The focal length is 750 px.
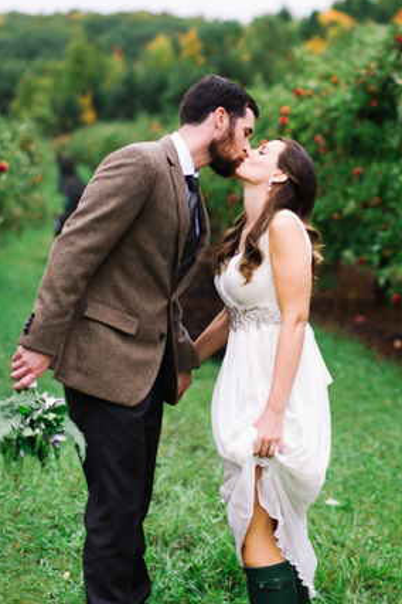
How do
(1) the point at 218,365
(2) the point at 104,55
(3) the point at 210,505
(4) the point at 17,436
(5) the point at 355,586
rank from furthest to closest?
(2) the point at 104,55, (1) the point at 218,365, (3) the point at 210,505, (5) the point at 355,586, (4) the point at 17,436

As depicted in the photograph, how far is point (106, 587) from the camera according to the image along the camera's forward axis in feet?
9.15

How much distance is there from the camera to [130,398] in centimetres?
273

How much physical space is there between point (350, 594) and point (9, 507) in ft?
6.08

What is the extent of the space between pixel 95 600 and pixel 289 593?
70cm

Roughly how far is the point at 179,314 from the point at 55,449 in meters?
0.70

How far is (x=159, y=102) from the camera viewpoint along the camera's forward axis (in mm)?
46451

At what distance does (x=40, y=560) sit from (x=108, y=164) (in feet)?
6.89

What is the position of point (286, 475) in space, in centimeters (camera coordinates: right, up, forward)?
(32, -64, 288)

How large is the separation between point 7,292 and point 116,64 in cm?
6409

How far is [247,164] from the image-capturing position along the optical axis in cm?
293

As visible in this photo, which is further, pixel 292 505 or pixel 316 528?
pixel 316 528

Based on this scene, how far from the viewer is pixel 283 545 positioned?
2.90 meters

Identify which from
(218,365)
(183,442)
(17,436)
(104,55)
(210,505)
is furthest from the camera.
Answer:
(104,55)

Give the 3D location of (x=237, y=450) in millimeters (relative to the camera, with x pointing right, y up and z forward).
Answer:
(135, -547, 2867)

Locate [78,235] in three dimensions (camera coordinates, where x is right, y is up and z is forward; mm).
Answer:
(-418, 228, 2576)

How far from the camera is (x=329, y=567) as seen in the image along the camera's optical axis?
379 centimetres

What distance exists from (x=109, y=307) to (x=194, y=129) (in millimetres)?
753

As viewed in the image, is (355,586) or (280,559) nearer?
(280,559)

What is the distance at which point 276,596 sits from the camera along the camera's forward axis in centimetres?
285

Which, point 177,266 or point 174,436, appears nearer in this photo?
point 177,266

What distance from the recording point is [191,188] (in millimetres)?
2902

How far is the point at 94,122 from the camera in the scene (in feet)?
193
